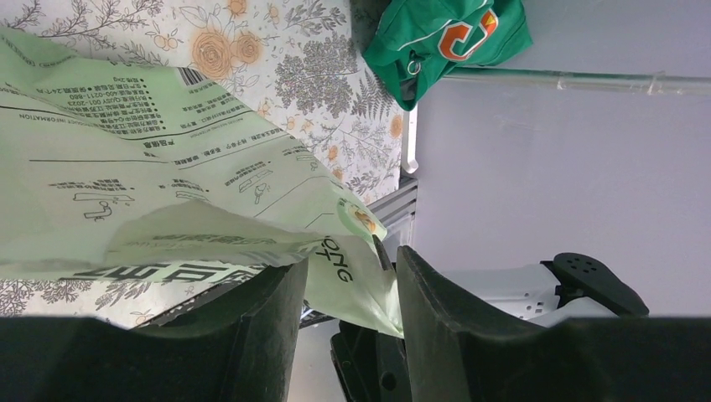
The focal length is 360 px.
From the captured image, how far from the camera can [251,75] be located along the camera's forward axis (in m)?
0.368

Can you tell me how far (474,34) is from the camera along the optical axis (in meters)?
0.458

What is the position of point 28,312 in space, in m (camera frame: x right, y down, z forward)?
(-0.241, 0.079, 0.261)

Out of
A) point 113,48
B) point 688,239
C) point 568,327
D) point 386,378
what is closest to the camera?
point 568,327

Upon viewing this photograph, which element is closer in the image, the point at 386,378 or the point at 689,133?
the point at 386,378

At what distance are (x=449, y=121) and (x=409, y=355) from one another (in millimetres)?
617

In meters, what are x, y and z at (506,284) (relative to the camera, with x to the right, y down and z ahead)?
(0.193, 0.103, 0.462)

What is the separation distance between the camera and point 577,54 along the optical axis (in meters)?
0.528

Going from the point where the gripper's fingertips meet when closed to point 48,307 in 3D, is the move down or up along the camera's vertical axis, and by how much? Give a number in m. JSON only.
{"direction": "down", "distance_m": 0.060}

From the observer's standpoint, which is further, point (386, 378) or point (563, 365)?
point (386, 378)

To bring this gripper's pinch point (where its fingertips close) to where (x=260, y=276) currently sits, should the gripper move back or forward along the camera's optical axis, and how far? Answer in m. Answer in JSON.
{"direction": "back", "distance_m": 0.046}

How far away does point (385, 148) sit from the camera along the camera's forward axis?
620 millimetres

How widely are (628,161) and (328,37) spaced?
469mm

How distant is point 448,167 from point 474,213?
0.340ft

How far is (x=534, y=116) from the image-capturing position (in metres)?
0.585

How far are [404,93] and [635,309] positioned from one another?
41.3cm

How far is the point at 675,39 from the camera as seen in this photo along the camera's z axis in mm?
461

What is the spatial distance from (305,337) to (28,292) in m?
0.360

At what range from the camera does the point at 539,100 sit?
57.2 centimetres

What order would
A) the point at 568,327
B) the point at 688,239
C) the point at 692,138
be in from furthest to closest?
the point at 688,239 → the point at 692,138 → the point at 568,327

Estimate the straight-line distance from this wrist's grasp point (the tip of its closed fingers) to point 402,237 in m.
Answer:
0.622

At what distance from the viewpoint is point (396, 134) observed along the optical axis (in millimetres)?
641

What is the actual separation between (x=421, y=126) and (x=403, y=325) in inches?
24.72

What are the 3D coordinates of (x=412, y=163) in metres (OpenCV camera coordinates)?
(0.109, -0.081, 0.711)

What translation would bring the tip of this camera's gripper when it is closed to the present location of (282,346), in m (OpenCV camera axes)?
(-0.018, 0.020, -0.051)

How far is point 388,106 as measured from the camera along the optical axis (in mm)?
597

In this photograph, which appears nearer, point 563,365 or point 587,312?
point 563,365
